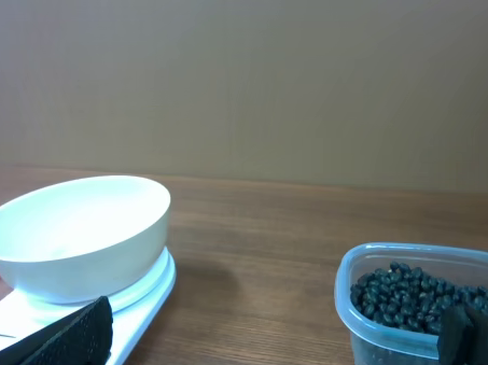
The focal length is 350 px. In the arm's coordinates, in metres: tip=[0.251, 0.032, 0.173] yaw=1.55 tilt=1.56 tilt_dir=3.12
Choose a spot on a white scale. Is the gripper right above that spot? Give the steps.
White scale: pixel (21, 316)
Spot straight below the gripper: below the picture
Error right in the picture ≈ -0.241 m
Error up in the picture ≈ 0.165 m
Picture right, in the arm's axes = (cos(yaw), sin(yaw)) = (cos(1.55), sin(1.55)) = (0.021, 1.000)
Picture up, in the arm's axes = (-sin(yaw), cos(yaw)) = (-1.000, 0.021)
Move = error right × picture right + error up × picture up = -0.241 × (0.021, 1.000) + 0.165 × (-1.000, 0.021) = (-0.170, -0.238) m
Target = tip + move = (0.251, 0.032) + (-0.170, -0.238) = (0.081, -0.206) m
Distance to move = √((-0.170)² + (-0.238)²) = 0.292 m
Lined up (within 0.02 m)? 0.292 ≥ 0.02, so no
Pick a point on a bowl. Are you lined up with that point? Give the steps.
Bowl: pixel (71, 241)
Spot straight below the gripper: below the picture
Error right in the picture ≈ -0.238 m
Error up in the picture ≈ 0.254 m
Picture right, in the arm's axes = (cos(yaw), sin(yaw)) = (cos(1.55), sin(1.55)) = (0.021, 1.000)
Picture up, in the arm's axes = (-sin(yaw), cos(yaw)) = (-1.000, 0.021)
Move = error right × picture right + error up × picture up = -0.238 × (0.021, 1.000) + 0.254 × (-1.000, 0.021) = (-0.259, -0.233) m
Target = tip + move = (0.251, 0.032) + (-0.259, -0.233) = (-0.008, -0.201) m
Distance to move = √((-0.259)² + (-0.233)²) = 0.348 m
Lined up (within 0.02 m)? 0.348 ≥ 0.02, so no
